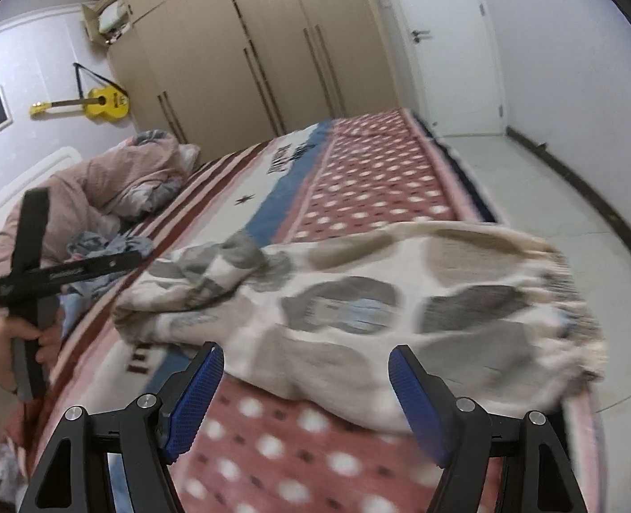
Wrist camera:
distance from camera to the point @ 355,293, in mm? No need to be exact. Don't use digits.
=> Two hundred sixty-five millimetres
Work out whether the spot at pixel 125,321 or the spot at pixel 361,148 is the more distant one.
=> The spot at pixel 361,148
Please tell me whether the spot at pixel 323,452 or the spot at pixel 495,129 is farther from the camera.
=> The spot at pixel 495,129
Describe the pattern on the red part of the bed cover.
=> Pale polka dots
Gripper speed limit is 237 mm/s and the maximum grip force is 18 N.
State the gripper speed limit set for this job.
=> The gripper speed limit is 237 mm/s.
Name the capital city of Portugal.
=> Lisbon
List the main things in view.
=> In view are a bed with a patterned cover, a crumpled cloth, pinkish bedding, a yellow guitar-shaped item on the wall, tall cabinets, a white door, a hand holding a black device, and two gripper fingers.
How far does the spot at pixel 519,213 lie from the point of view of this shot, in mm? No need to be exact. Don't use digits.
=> One thousand one hundred seven millimetres
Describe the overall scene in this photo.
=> The photo shows a bedroom with a crumpled piece of fabric lying on a bed. Two black gripper fingers with blue pads reach in from the bottom edge, and a hand holding a black device is visible at the left. Tall beige cabinets and a white door stand in the background.
